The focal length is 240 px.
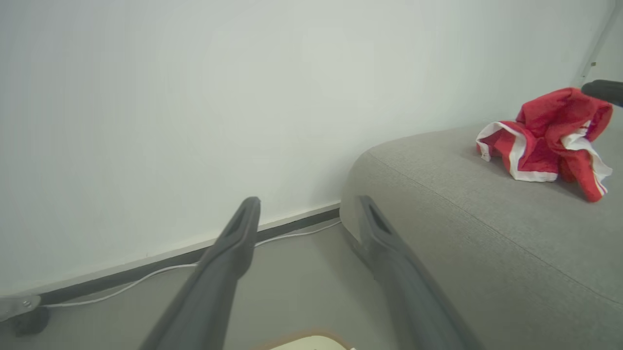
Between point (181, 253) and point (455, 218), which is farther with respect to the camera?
point (181, 253)

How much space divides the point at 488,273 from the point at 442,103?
27.84 inches

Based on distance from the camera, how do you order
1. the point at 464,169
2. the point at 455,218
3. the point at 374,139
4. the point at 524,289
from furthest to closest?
the point at 374,139, the point at 464,169, the point at 455,218, the point at 524,289

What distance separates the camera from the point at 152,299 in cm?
59.3

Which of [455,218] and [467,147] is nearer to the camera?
[455,218]

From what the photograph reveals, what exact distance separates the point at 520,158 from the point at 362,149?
44.9cm

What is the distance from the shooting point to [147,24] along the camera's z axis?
15.33 inches

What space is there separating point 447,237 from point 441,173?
0.442 feet

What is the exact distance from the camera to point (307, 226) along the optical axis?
2.824 ft

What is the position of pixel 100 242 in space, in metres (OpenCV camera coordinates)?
(-0.516, 0.133, 0.546)

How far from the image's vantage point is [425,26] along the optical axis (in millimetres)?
651

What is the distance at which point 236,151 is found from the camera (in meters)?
0.59

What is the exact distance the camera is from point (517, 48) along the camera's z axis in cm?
88.9

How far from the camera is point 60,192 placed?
452mm

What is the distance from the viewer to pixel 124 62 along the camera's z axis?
1.316ft

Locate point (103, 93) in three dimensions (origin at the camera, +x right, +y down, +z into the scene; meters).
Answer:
(-0.384, -0.173, 0.408)

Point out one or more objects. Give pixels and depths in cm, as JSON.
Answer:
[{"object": "clothing", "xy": [545, 146], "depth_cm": 41.1}]

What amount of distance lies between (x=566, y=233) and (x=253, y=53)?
25.17 inches
